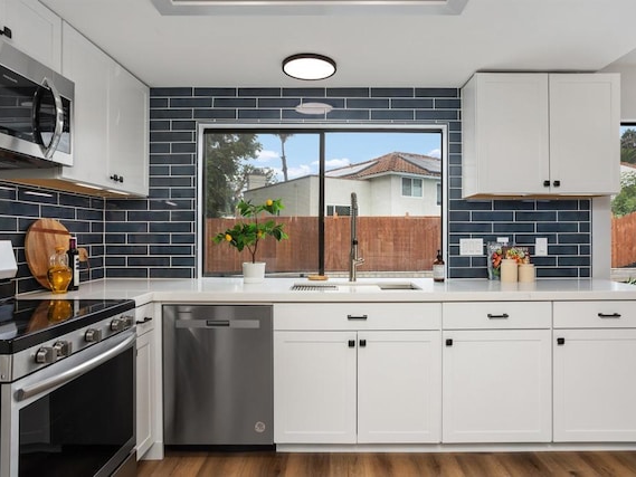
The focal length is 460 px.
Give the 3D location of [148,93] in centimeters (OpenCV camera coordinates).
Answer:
(-111, -95, 305)

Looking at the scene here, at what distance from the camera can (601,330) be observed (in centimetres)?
236

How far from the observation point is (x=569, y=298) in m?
2.37

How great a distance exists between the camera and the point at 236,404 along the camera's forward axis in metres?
2.42

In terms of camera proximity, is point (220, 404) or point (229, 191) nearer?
point (220, 404)

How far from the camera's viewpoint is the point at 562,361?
2.37 metres

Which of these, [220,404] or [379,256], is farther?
[379,256]

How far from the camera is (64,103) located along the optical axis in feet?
6.61

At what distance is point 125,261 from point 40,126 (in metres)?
1.42

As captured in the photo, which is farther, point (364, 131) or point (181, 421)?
point (364, 131)

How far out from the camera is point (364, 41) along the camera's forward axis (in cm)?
233

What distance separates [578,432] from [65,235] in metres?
2.98

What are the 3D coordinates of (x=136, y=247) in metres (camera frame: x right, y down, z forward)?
(-1.20, 0.06, 3.09)

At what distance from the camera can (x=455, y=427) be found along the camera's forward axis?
2.39 meters

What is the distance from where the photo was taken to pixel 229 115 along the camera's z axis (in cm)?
308

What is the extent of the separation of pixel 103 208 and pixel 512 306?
259cm

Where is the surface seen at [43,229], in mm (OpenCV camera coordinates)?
(-1423, -46, 2430)

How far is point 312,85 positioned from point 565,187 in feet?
5.55

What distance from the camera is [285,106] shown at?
3.07m

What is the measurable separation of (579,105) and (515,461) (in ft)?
6.70

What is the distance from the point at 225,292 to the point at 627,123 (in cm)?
286
